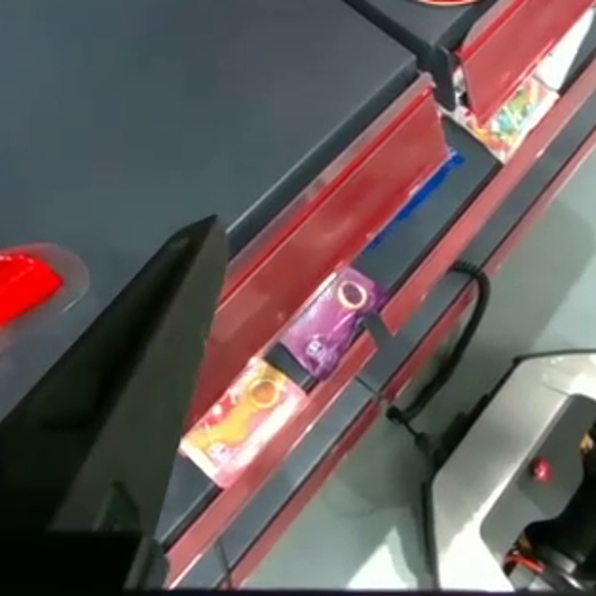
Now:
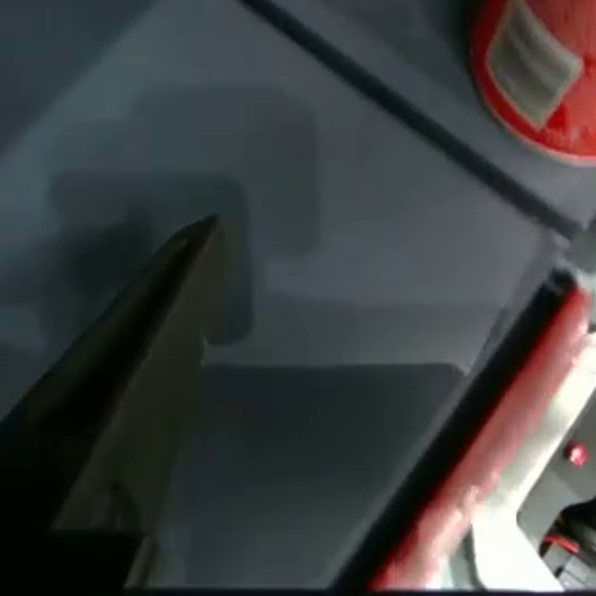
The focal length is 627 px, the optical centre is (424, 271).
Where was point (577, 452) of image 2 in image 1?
[542, 468]
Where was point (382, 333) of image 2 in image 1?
[276, 96]
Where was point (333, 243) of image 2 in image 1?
[248, 41]
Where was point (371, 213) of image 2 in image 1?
[277, 25]
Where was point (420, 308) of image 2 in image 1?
[305, 84]
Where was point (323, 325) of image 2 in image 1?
[235, 88]
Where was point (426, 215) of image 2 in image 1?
[316, 29]
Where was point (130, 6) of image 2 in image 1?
out of view
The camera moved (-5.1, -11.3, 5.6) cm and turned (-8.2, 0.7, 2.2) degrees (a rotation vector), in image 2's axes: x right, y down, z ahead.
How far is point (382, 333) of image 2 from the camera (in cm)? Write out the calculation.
Match in image 1: (276, 96)
Lens distortion: small
Corrected for the turn = (276, 96) rotated by (8.2, -0.7, -2.2) degrees = (251, 0)
Disparity in y = 0 - 333 = -333 px
Pixels from centre = 0 - 271 = -271 px
Depth = (focal length * move down - pixels from centre * move ahead) / disparity = (627 * (-11.3) - (-271) * 5.6) / (-333) = (-7085.1 - (-1517.6)) / (-333) = -5567.5 / (-333) = 16.7 cm
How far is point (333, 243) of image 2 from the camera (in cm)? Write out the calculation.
Match in image 1: (248, 41)
Lens distortion: small
Corrected for the turn = (248, 41) rotated by (8.2, -0.7, -2.2) degrees = (217, -61)
Disparity in y = -61 - 243 = -304 px
Pixels from centre = -61 - 271 = -332 px
Depth = (focal length * move down - pixels from centre * move ahead) / disparity = (627 * (-11.3) - (-332) * 5.6) / (-304) = (-7085.1 - (-1859.2)) / (-304) = -5225.9 / (-304) = 17.2 cm
